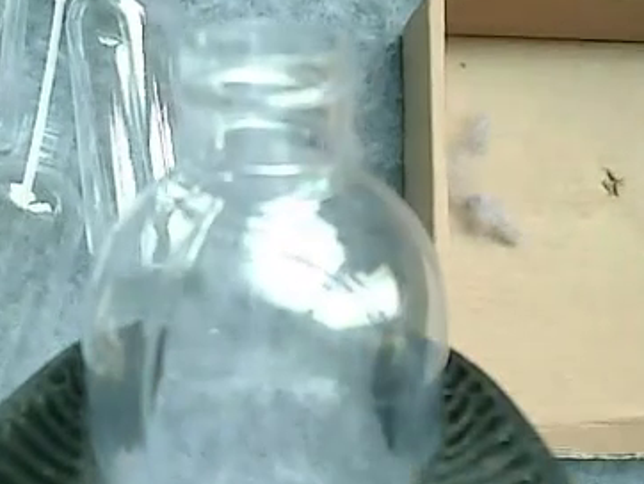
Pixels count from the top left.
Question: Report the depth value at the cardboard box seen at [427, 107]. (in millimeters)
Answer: 268mm.

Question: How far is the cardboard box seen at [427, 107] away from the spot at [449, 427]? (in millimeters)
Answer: 174mm.

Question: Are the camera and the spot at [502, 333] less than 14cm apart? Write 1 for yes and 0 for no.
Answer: 0

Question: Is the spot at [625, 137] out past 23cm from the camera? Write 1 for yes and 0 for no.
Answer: 1

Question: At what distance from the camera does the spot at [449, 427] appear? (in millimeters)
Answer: 110mm.

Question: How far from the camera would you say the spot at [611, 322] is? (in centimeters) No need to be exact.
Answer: 31cm.

